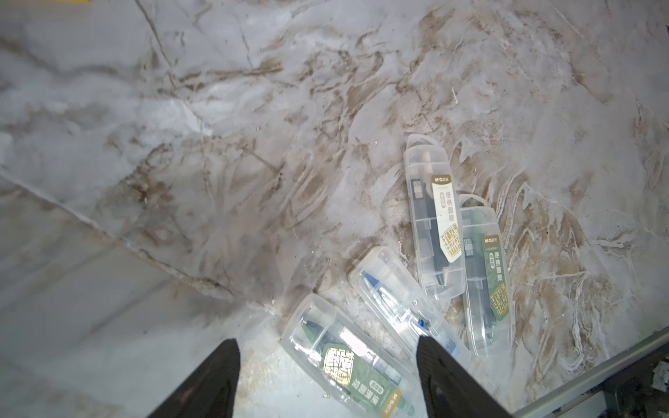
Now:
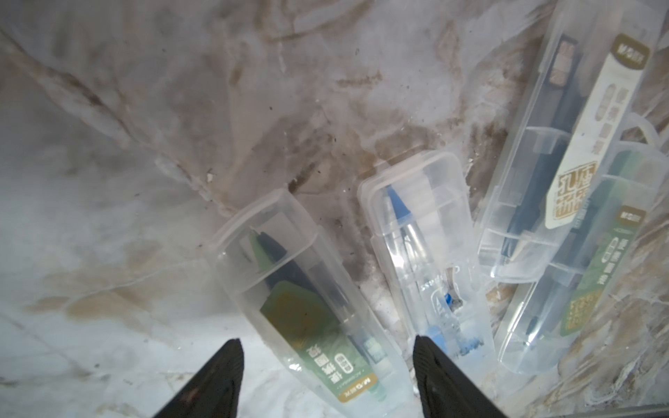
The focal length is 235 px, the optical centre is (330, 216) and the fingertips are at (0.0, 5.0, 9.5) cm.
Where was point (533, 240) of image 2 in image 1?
[450, 270]
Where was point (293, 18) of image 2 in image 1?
[296, 217]
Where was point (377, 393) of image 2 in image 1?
[405, 408]
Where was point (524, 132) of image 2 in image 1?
[416, 222]
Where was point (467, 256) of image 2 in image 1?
[419, 293]
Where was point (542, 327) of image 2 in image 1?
[485, 320]
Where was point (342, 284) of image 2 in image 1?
[359, 336]
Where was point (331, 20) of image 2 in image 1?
[312, 211]
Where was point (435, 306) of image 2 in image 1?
[415, 330]
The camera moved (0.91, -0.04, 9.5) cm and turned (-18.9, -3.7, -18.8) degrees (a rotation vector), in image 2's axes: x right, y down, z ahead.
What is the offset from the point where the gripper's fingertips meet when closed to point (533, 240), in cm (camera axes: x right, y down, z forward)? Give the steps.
In image 1: (450, 270)
Lens distortion: small
Without the rotation = (450, 270) rotated by (18.9, 3.7, 18.8) degrees = (452, 231)
Parallax in x = 452 - 533 = -81 px
Pixels from centre = 452 - 330 = 122 px
Depth = (focal length * move right - pixels from centre * move ahead) / parallax = (235 * 0.91 - 122 * 9.5) / (-81) = (213.85 - 1159) / (-81) = -945.15 / (-81) = 11.7 cm
Right of the camera = (x - centre x) * depth / focal length = (533 - 330) * 11.7 / 235 = 10.1 cm
Down from the camera = (y - centre y) * depth / focal length = (240 - 216) * 11.7 / 235 = 1.2 cm
Offset = (right, down, depth) - fingertips = (10.1, 1.2, 11.7) - (0.0, 5.0, 9.5) = (10.1, -3.8, 2.2) cm
Is that point where the fingertips would close? no
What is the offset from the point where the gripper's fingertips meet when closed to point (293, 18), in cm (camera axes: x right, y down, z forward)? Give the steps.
In image 1: (296, 217)
Lens distortion: small, but non-square pixels can throw off triangulation
Depth ≈ 8.4 cm
Right of the camera ≈ -1.3 cm
Down from the camera ≈ -6.7 cm
Offset = (right, down, depth) - fingertips = (-1.3, -6.7, 8.4) - (0.0, 5.0, 9.5) = (-1.3, -11.7, -1.1) cm
Is that point where the fingertips would close? no
